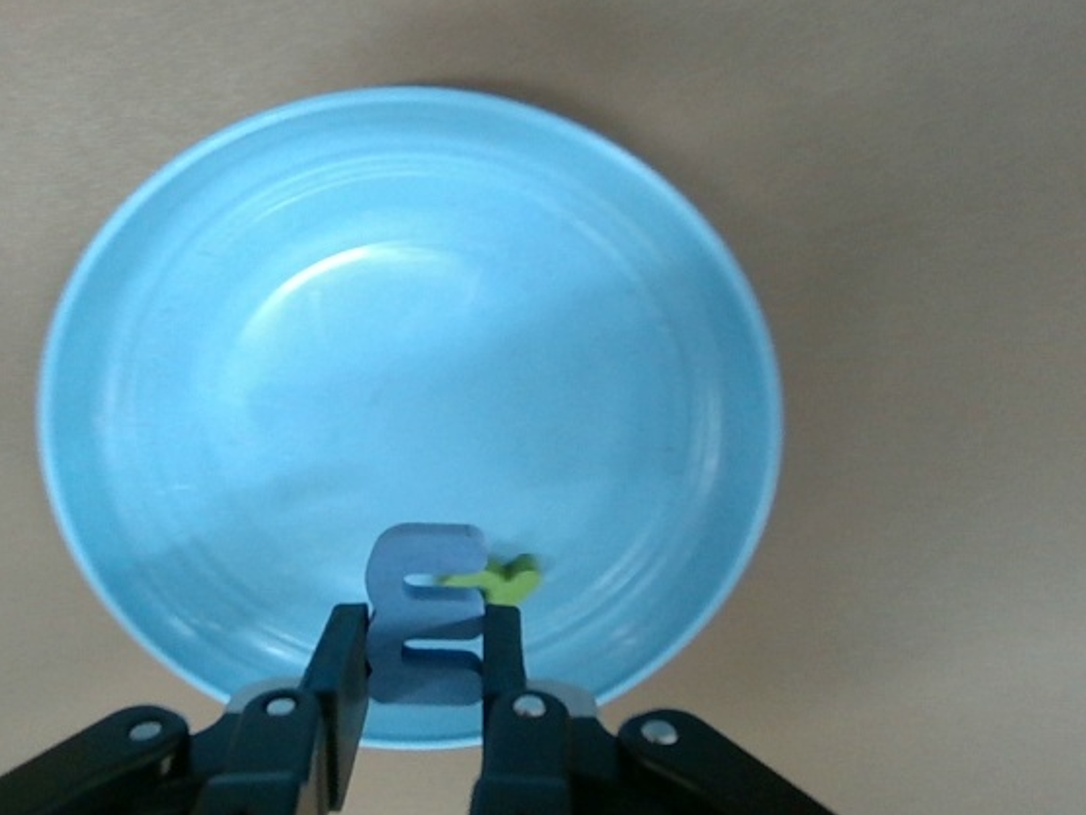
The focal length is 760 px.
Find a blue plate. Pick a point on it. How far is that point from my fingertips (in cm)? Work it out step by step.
Where the fingertips would meet: at (422, 676), depth: about 16.4 cm
Blue plate: at (383, 309), depth: about 21.2 cm
Forward = object depth - fingertip depth = 21.2 - 16.4 = 4.8 cm
Right of the fingertips: about -1.4 cm
Down from the fingertips: about -8.5 cm
Straight-line distance = sqrt(forward^2 + right^2 + down^2) = sqrt(4.8^2 + (-1.4)^2 + (-8.5)^2) = 9.9 cm
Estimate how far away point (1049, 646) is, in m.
0.268
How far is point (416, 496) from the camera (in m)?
0.234
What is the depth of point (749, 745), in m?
0.283
